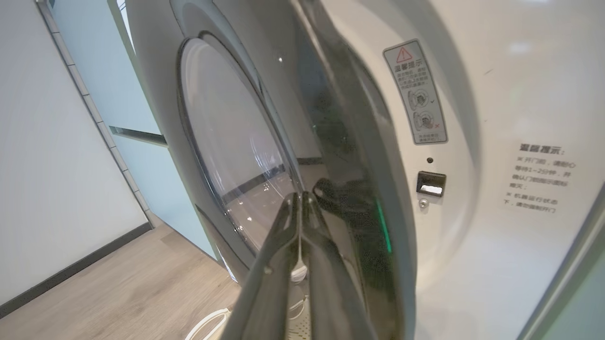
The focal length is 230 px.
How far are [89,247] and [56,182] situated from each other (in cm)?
30.7

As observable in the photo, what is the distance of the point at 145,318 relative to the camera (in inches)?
25.95

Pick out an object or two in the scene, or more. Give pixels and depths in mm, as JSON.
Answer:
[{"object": "white washing machine", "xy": [496, 226], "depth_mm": 162}]

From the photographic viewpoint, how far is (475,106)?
14.4cm

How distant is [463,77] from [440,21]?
0.121 feet

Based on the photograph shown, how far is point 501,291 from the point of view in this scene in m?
0.181

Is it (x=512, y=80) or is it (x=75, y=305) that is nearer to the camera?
(x=512, y=80)

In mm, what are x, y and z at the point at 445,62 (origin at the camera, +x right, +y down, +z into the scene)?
(94, -69, 145)

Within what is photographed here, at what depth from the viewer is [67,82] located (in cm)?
77.4

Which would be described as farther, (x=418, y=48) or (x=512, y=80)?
(x=418, y=48)

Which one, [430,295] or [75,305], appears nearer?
[430,295]

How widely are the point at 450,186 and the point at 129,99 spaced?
2.038ft

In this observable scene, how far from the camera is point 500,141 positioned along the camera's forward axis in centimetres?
13.8

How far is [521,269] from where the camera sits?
16.4 centimetres

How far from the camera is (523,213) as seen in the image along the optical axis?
146 millimetres

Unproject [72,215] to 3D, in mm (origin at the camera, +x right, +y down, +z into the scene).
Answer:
(-890, 183, 873)

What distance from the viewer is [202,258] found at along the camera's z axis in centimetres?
85.1

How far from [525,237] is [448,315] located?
128mm
